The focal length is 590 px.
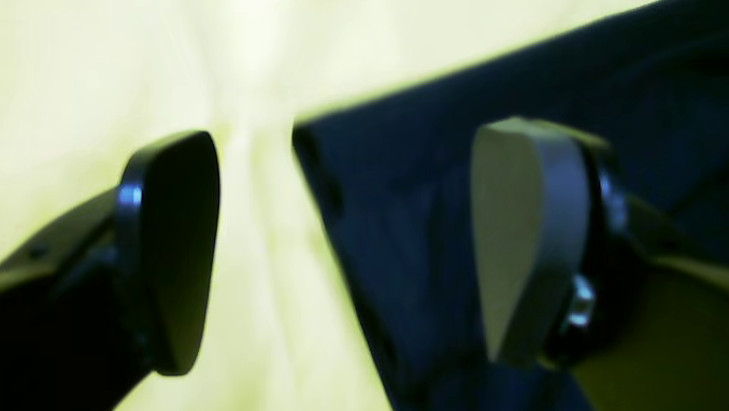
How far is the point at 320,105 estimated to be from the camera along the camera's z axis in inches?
9.46

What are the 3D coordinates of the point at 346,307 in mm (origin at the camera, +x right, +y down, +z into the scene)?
(-7, 40, 232)

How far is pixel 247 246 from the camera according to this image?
0.724 feet

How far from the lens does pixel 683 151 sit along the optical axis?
310mm

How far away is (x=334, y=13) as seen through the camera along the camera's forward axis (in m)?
0.25

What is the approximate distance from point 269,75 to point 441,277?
10.9 centimetres

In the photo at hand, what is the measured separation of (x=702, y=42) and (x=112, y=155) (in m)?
0.31

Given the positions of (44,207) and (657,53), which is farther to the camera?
(657,53)

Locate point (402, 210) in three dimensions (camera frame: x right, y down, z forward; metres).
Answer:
(0.016, 0.002, 0.246)

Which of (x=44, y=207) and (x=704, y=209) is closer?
(x=44, y=207)

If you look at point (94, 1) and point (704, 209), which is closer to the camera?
point (94, 1)

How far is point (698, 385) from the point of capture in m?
0.07

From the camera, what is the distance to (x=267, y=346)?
21.8 cm

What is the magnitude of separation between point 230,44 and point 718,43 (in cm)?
27.6

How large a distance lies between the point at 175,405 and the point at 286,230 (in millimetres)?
73

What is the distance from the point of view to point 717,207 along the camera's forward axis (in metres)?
0.32

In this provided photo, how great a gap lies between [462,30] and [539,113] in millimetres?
53

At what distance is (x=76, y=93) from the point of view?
0.673ft

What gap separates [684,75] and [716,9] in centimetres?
5.6

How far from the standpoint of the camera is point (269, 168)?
22.8cm

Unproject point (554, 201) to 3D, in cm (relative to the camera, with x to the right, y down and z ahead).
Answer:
(2.7, -0.1, 8.3)
